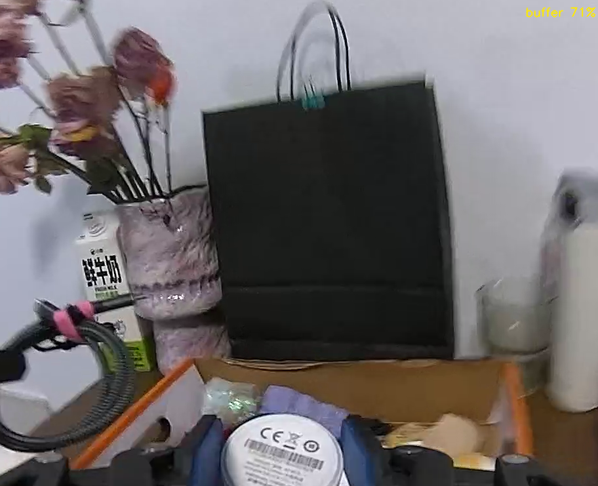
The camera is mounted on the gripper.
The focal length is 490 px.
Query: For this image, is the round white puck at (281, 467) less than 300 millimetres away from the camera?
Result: Yes.
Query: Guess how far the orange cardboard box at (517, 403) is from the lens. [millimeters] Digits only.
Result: 335
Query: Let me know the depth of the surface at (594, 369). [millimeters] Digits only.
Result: 399
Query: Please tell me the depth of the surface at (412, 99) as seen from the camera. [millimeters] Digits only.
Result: 421
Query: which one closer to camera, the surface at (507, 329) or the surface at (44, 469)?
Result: surface at (44, 469)
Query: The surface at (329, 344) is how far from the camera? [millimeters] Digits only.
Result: 516
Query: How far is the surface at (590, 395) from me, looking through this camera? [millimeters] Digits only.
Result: 403
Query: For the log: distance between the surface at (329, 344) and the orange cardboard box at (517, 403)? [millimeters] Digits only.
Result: 227
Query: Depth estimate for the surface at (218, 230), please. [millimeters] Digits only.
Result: 533
